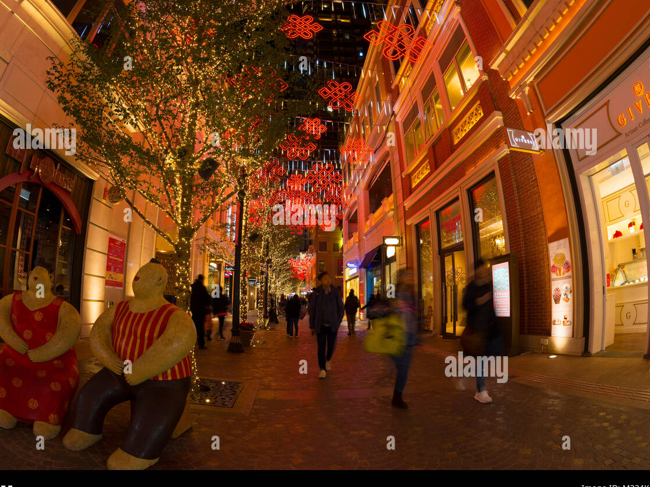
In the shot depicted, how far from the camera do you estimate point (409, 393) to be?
19.0 ft

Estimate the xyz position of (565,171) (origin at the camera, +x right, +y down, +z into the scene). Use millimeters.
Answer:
(5235, -1577, 8397)

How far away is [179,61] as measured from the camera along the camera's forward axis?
20.2ft

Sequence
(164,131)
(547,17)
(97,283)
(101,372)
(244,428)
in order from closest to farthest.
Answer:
(101,372), (244,428), (164,131), (547,17), (97,283)

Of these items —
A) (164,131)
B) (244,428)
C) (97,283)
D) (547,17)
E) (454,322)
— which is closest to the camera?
(244,428)

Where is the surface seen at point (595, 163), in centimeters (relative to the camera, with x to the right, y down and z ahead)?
(534, -158, 766)

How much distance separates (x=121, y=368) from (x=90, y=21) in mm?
11454

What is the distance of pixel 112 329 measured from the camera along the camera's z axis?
3.12 metres

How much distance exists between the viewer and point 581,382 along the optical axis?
582cm

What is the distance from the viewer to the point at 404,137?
18278 millimetres

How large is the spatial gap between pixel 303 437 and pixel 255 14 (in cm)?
725

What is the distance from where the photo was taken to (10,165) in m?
7.91

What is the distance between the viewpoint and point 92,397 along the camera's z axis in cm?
295

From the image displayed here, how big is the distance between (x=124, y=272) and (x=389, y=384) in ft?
33.2

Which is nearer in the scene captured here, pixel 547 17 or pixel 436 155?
pixel 547 17

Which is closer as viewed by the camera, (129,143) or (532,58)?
(129,143)

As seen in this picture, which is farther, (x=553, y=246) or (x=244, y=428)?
(x=553, y=246)

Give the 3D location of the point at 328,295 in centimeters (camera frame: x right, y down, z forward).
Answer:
(6, 107, 766)

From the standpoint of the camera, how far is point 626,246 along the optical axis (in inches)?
394

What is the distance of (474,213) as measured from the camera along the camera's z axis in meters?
12.0

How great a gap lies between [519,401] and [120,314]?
499 centimetres

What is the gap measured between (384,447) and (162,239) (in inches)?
610

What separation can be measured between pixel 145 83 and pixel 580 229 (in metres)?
9.13
